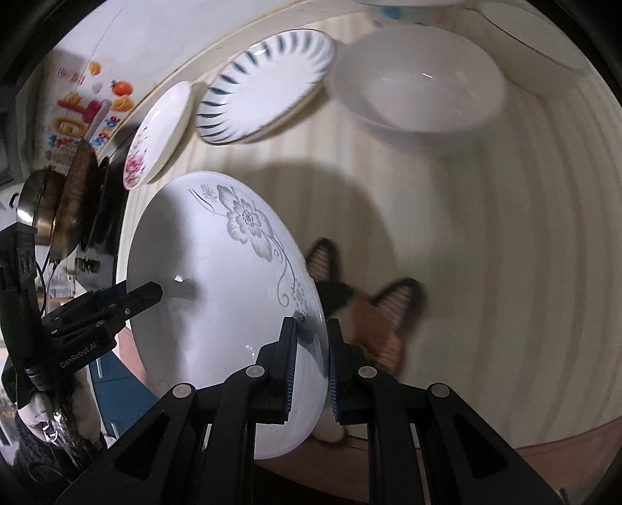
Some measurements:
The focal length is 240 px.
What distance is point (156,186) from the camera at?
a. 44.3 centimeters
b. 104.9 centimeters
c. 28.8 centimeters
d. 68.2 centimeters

c. 28.8 centimeters

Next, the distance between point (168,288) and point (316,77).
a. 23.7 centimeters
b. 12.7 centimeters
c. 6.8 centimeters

a. 23.7 centimeters

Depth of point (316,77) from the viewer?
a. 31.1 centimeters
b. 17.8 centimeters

b. 17.8 centimeters

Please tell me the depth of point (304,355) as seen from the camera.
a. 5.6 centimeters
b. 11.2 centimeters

b. 11.2 centimeters

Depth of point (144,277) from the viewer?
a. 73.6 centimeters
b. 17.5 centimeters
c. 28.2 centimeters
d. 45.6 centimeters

b. 17.5 centimeters

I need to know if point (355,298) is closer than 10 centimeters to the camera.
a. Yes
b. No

b. No

